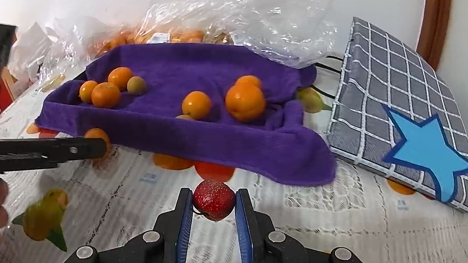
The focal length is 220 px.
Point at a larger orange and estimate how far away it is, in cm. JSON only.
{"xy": [244, 98], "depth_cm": 22.1}
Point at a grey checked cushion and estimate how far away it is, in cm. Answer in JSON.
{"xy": [382, 71], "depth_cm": 25.6}
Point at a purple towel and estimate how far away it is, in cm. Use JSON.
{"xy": [276, 146], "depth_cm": 17.8}
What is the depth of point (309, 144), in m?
0.173
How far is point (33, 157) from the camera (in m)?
0.107
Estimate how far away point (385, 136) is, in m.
0.191
